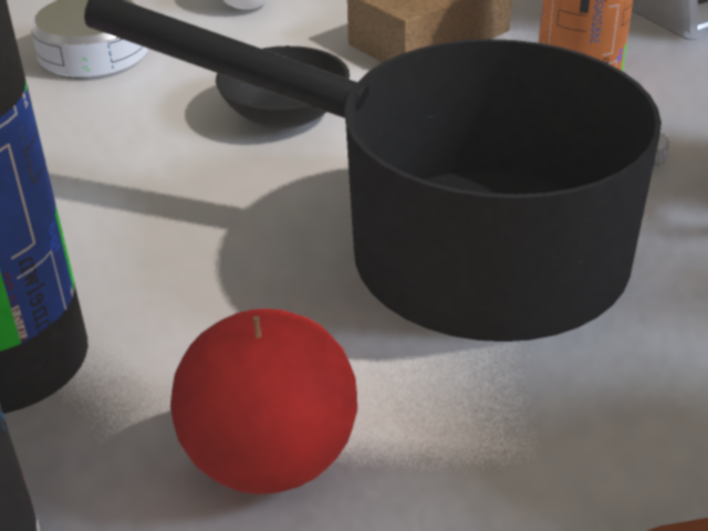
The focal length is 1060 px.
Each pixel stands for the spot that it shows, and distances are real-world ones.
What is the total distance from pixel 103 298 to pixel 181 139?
171 mm

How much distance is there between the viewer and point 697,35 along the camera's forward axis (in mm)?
838

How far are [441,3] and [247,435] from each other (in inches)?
18.18

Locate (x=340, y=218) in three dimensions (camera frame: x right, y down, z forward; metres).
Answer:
(-0.009, -0.029, 0.659)

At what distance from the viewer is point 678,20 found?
83.6 centimetres

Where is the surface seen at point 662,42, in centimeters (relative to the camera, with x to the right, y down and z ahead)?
(24.6, -17.8, 83.9)

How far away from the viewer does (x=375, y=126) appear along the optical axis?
0.63m

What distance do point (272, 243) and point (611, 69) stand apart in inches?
8.80

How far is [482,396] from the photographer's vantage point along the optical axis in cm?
53.4

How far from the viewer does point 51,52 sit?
0.80m

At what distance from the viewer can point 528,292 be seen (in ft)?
1.78

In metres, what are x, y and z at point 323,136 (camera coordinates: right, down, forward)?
(-0.021, -0.089, 0.736)

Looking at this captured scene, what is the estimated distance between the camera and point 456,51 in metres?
0.64

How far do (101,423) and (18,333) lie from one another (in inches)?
2.34

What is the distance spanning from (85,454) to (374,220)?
0.611 ft

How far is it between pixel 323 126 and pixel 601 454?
339 millimetres

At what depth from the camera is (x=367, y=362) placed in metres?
0.56

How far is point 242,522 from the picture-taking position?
0.48 metres
